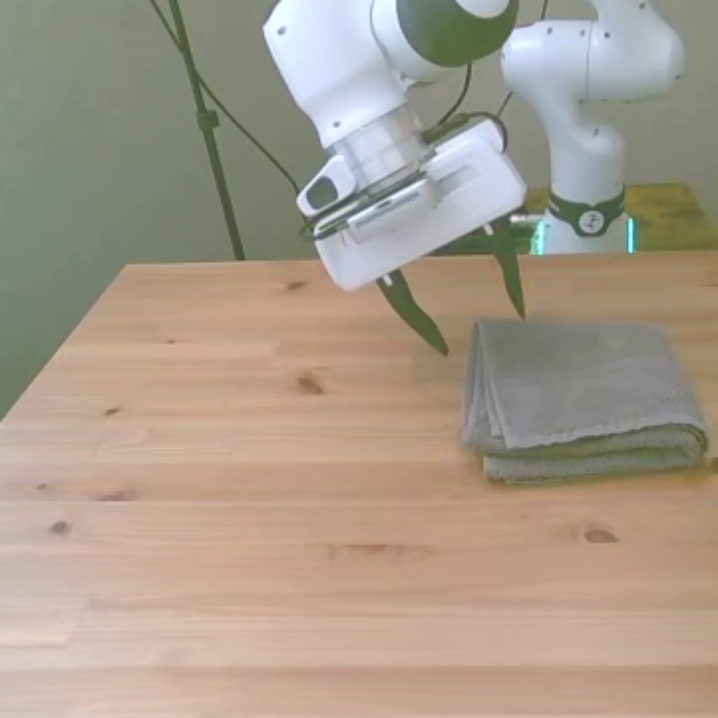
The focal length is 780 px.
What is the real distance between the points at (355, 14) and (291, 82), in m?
0.079
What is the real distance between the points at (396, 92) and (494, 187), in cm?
11.9
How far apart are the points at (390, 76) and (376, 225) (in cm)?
13.3
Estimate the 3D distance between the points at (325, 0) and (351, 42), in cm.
3.8
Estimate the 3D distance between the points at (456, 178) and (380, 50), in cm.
12.9
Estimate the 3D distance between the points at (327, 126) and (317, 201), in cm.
6.9
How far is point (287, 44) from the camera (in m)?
0.646
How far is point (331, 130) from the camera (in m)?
0.671
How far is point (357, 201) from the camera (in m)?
0.703
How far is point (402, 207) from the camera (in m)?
0.713
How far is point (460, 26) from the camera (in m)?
0.614
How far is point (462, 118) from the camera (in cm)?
68.7
